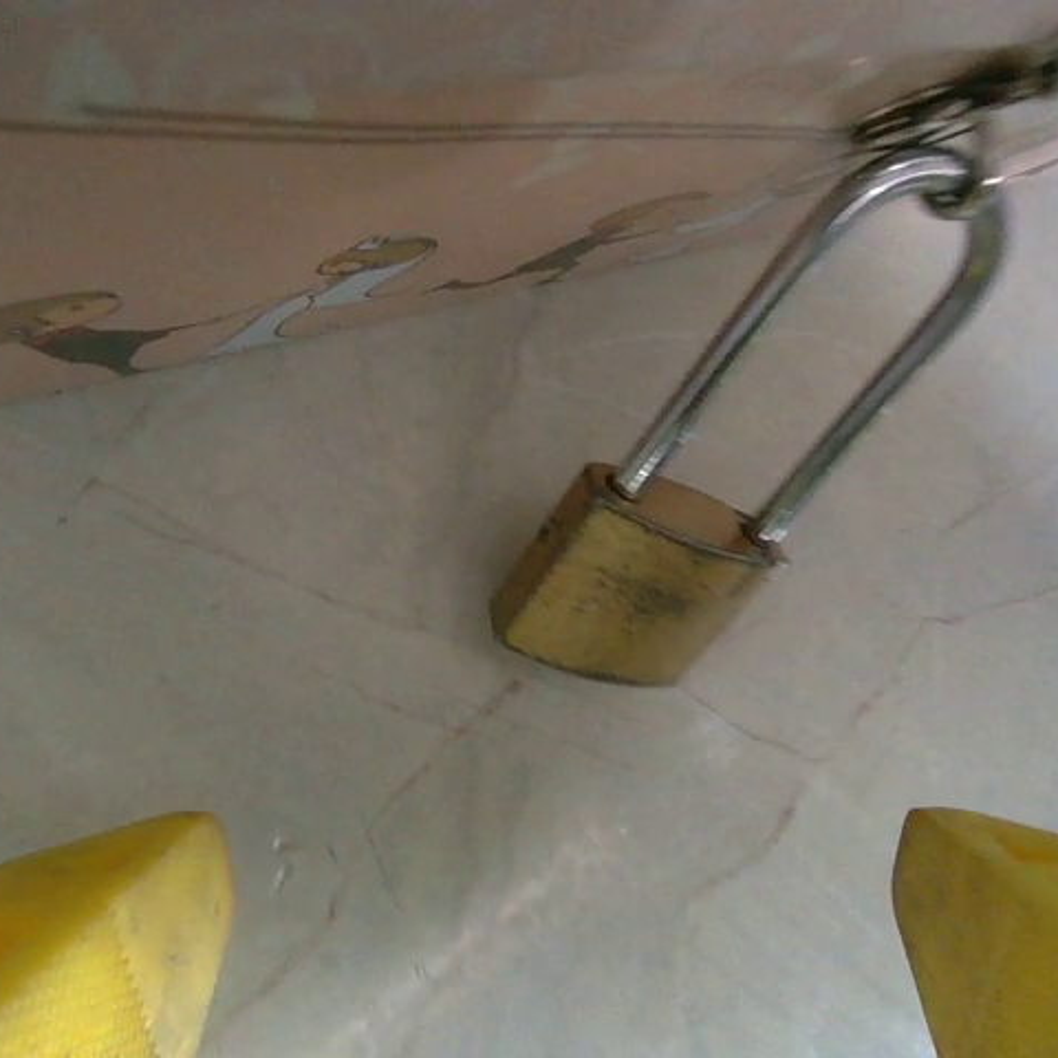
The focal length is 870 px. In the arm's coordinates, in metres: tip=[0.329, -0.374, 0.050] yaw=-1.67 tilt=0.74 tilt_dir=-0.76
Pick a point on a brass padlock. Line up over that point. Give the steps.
Brass padlock: at (633, 585)
Spot straight below the gripper: (466, 814)
Error right in the picture ≈ 0.012 m
Error up in the picture ≈ 0.030 m
Picture right, in the arm's axes = (cos(yaw), sin(yaw)) = (cos(-1.67), sin(-1.67)) = (-0.099, -0.995)
Picture up, in the arm's axes = (-sin(yaw), cos(yaw)) = (0.995, -0.099)
Move = error right · picture right + error up · picture up = 0.012 · (-0.099, -0.995) + 0.030 · (0.995, -0.099) = (0.029, -0.015) m
Target = tip + move = (0.329, -0.374) + (0.029, -0.015) = (0.358, -0.389) m
Length of the move = √(0.029² + (-0.015)²) = 0.033 m
Already lined up (within 0.02 m)? 0.033 ≥ 0.02, so no
